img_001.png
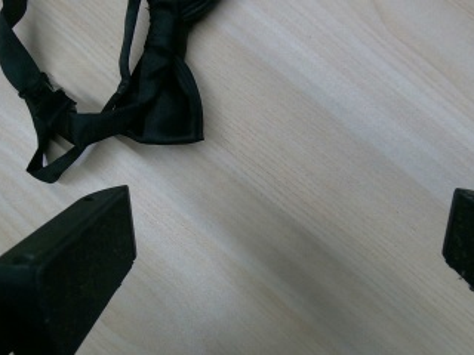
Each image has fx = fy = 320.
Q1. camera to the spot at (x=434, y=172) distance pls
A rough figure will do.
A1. It's roughly 0.14 m from the lens.

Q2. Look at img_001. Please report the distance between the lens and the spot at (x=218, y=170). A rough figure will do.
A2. Around 0.15 m.

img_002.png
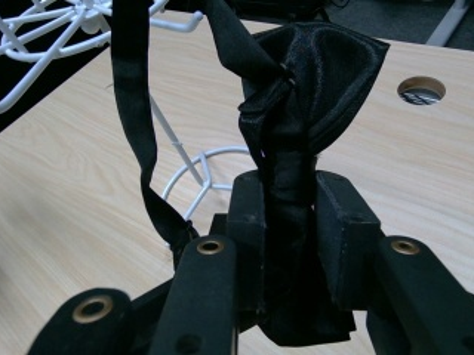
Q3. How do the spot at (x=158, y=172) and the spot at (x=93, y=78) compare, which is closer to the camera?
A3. the spot at (x=158, y=172)

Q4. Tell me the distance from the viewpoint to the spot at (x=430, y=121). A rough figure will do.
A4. It's 0.32 m away.

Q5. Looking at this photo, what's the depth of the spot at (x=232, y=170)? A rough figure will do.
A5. Maybe 0.36 m.

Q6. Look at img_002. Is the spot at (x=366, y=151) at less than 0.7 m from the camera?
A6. yes

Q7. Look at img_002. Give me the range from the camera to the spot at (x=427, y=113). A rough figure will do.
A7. It's roughly 0.33 m from the lens.

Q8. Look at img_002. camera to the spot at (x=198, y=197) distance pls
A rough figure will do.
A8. About 0.32 m.

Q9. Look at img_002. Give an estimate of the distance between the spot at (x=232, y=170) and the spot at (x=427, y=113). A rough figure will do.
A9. I'd say 0.22 m.

